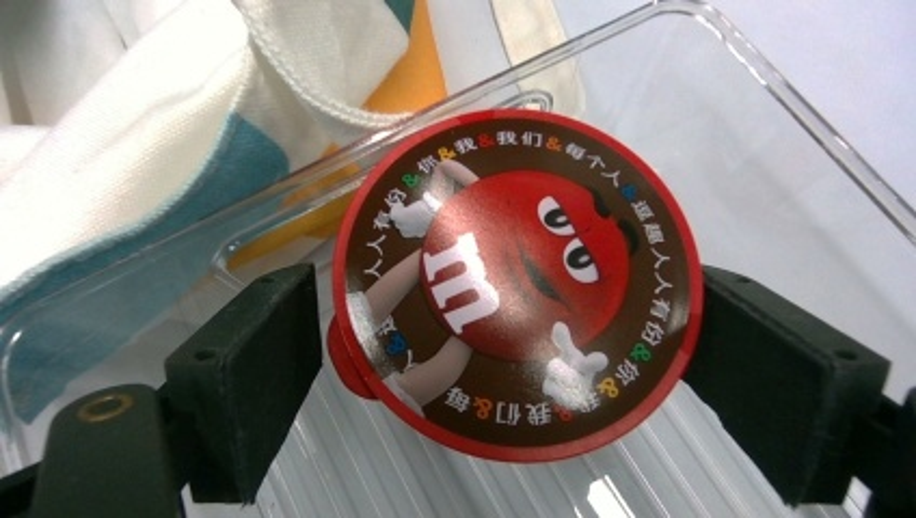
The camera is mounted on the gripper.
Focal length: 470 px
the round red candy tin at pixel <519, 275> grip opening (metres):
0.064
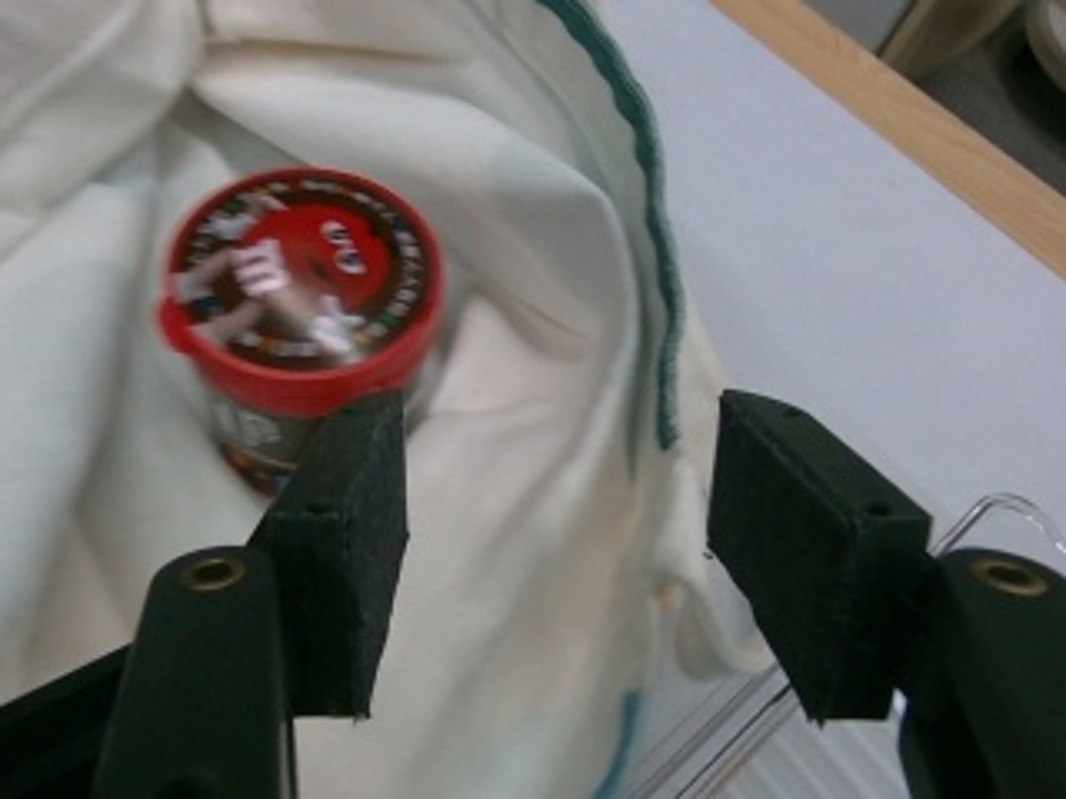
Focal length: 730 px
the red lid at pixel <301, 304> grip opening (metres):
0.062
